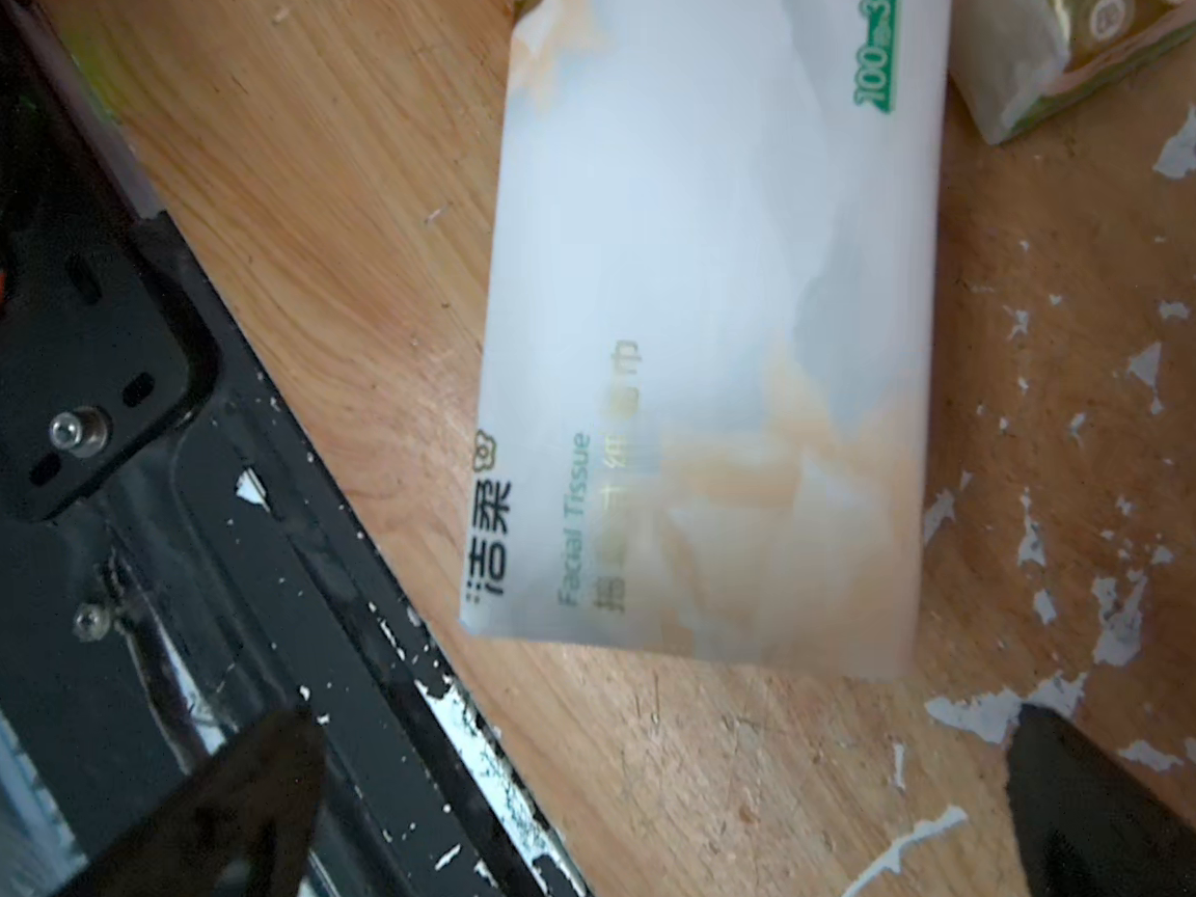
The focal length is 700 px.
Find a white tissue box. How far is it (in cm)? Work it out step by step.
Position in the image: (704, 379)
Edges: (491, 274), (930, 308)
Size in the image = sqrt((930 - 491)^2 + (308 - 274)^2) = 440 px
Real size ≈ 8.4 cm
Depth = focal length * real size / size in the image = 700 * 8.4 / 440 = 13.4 cm
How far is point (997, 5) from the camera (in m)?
0.15
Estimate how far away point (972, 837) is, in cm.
17.1
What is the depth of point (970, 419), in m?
0.18
